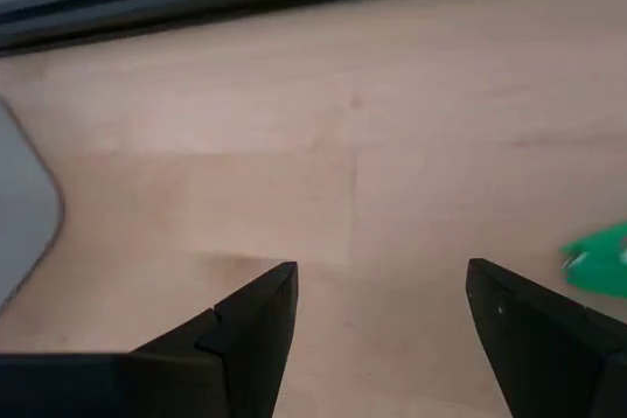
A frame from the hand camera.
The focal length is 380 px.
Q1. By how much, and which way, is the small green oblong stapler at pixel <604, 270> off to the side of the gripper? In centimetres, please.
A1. About 6.5 centimetres right.

